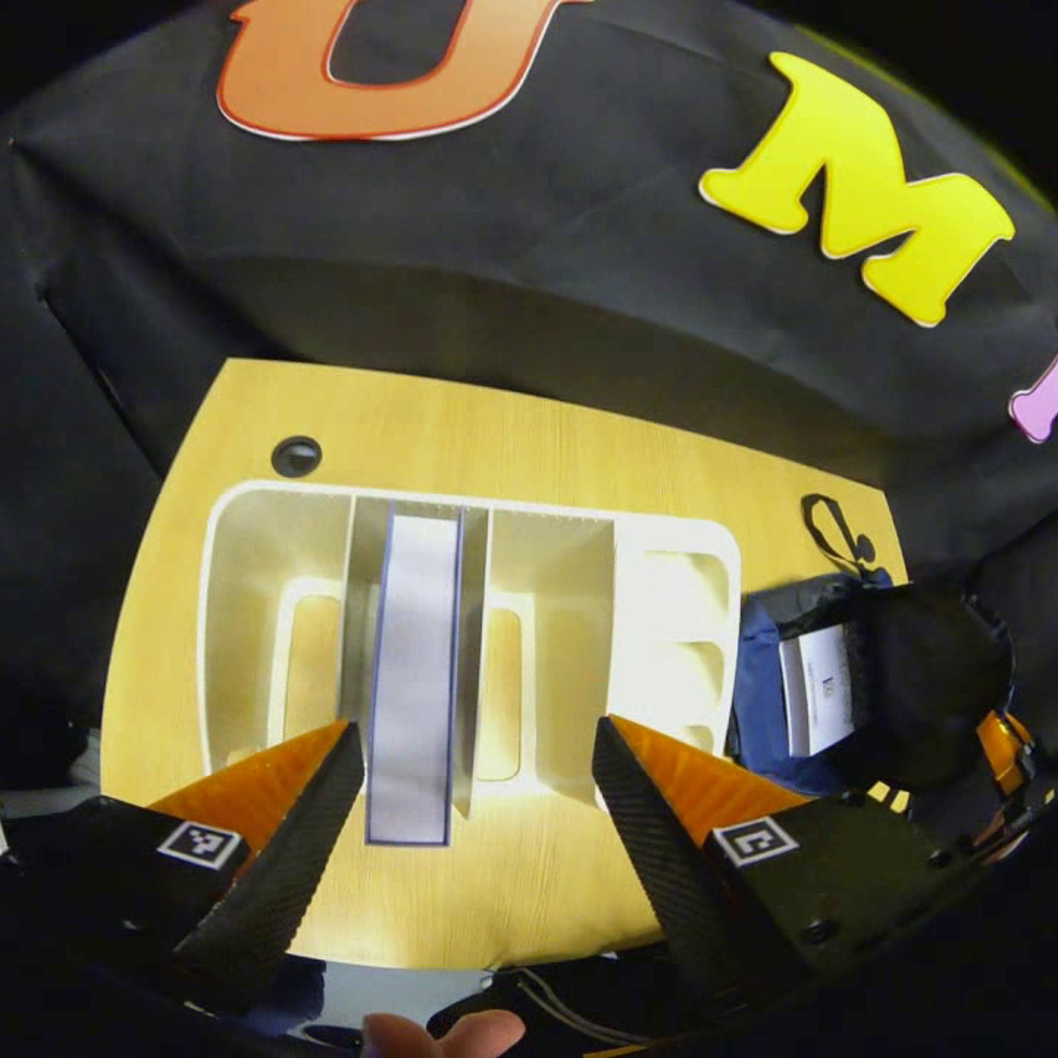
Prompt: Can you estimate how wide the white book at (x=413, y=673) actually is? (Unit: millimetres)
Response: 33

